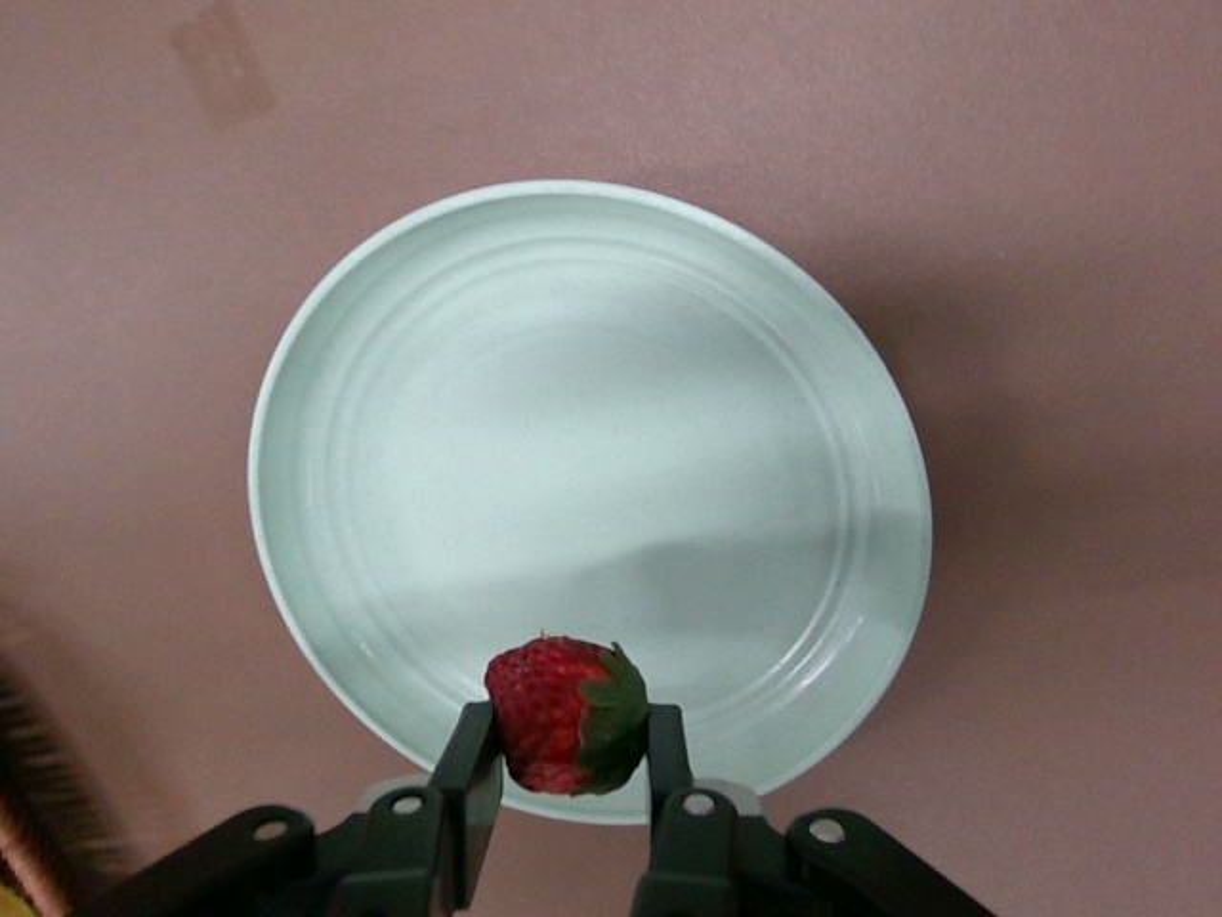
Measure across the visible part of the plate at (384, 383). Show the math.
Actual size ≈ 19.0 cm
Edges: (248, 455), (930, 506)
Size in pixels = sqrt((930 - 248)^2 + (506 - 455)^2) = 684 px
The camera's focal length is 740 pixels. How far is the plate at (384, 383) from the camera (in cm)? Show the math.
Depth = focal length * actual size / size in pixels = 740 * 19.0 / 684 = 20.6 cm
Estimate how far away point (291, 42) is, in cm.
20.2
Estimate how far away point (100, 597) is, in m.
0.280
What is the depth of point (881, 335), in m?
0.203
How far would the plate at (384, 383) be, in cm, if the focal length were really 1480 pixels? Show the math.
Depth = focal length * actual size / size in pixels = 1480 * 19.0 / 684 = 41.1 cm
